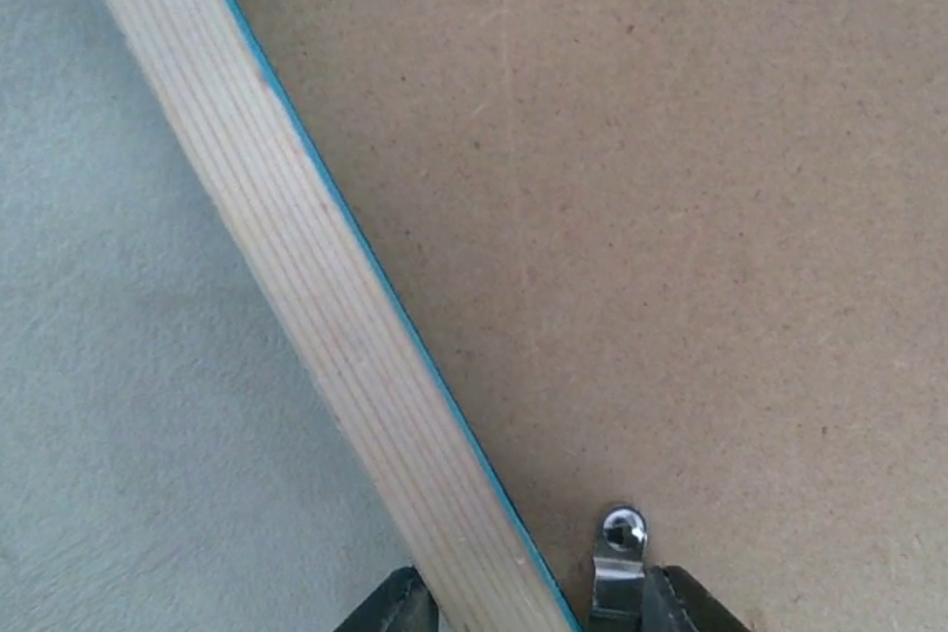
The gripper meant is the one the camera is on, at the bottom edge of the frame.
Query: Teleop question: on the wrist feed, do I drive up or down to aim at the brown backing board at (715, 237)?
Result: up
Query: State whether the brown backing board at (715, 237) appears left or right of the gripper.
Result: right
Query: Left or right of the gripper: the small metal clip?
Result: right
